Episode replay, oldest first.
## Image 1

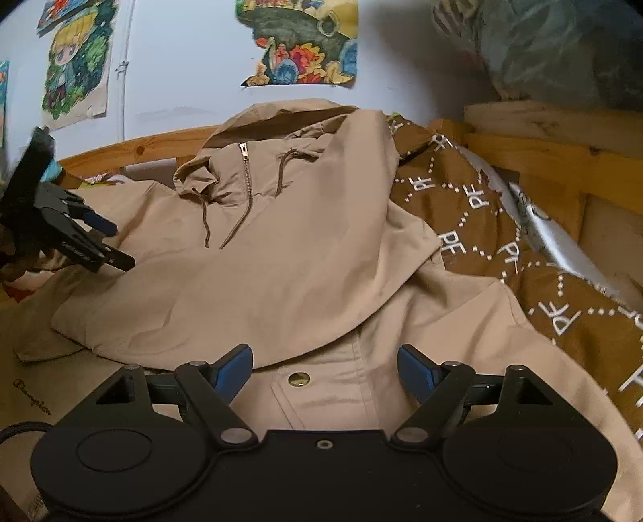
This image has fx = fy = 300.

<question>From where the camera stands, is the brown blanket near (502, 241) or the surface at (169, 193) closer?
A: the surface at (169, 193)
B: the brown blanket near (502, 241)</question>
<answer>B</answer>
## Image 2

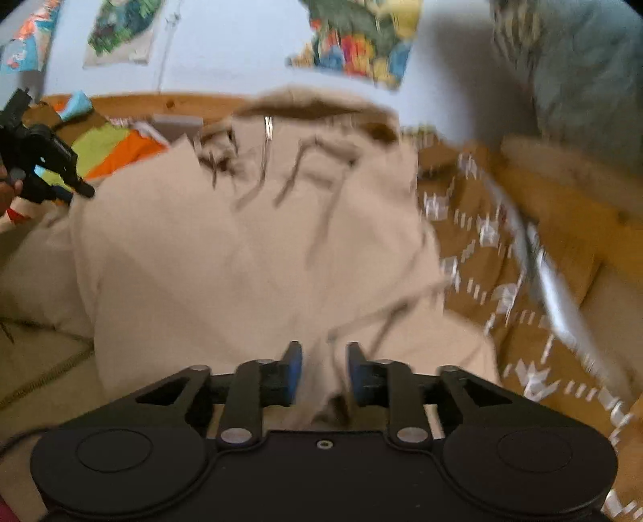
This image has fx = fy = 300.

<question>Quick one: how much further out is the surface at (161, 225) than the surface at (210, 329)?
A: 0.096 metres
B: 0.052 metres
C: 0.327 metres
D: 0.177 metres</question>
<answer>A</answer>
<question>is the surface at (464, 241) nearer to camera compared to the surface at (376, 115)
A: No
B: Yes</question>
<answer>B</answer>
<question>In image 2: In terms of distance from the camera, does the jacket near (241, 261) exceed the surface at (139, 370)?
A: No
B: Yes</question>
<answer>B</answer>
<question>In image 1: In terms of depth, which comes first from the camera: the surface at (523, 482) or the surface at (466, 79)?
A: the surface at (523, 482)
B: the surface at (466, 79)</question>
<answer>A</answer>
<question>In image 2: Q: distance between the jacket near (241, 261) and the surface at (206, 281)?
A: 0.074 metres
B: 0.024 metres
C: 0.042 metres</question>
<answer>C</answer>
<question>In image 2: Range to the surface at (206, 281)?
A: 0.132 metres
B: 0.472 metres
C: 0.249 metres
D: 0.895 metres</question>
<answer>C</answer>
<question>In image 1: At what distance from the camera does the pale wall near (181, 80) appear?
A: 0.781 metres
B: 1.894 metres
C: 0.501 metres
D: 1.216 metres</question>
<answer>C</answer>
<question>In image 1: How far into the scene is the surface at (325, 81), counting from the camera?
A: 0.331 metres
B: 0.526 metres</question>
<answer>B</answer>
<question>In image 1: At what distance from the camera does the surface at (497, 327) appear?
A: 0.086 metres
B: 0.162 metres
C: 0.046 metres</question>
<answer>B</answer>
